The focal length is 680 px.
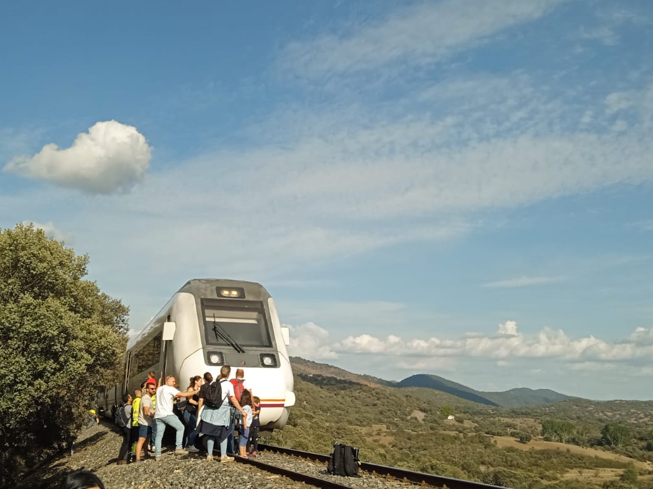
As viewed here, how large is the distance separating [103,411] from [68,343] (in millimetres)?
22031

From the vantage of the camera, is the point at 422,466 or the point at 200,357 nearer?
the point at 200,357

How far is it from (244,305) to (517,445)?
914 inches

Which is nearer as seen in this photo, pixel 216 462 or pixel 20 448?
pixel 216 462

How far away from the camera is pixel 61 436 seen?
24381 millimetres

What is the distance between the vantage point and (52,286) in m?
20.2

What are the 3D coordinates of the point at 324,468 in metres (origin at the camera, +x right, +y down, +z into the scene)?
(-0.06, 5.01, 14.84)

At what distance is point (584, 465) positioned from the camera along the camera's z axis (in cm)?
2561

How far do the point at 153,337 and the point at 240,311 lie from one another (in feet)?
11.6

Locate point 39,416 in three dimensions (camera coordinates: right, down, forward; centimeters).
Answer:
(-968, 581, 2205)

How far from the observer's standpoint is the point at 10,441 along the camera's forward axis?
20.4 metres

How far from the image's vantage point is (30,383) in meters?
17.3

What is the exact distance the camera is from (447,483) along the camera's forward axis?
1267 cm

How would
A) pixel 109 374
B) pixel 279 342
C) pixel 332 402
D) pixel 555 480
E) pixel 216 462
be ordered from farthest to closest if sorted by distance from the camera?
pixel 332 402 → pixel 109 374 → pixel 555 480 → pixel 279 342 → pixel 216 462

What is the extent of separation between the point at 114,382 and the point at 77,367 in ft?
36.1

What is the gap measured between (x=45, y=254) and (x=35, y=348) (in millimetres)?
3583

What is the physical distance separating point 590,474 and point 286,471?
14907 millimetres

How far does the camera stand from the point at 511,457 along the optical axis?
2600cm

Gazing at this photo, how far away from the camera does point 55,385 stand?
692 inches

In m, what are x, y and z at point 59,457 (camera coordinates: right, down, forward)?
(-10.49, 8.37, 25.67)

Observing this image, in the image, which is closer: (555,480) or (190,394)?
(190,394)

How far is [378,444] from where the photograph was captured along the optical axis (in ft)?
107

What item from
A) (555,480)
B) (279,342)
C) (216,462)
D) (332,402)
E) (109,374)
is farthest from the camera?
(332,402)
